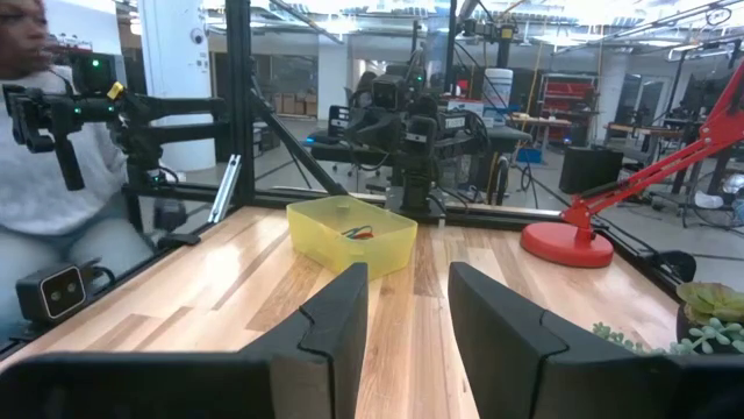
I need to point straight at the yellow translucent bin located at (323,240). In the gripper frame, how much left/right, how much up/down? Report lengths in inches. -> left: 3.2 inches / down: 6.7 inches
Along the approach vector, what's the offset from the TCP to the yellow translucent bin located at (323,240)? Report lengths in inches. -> 15.4 inches
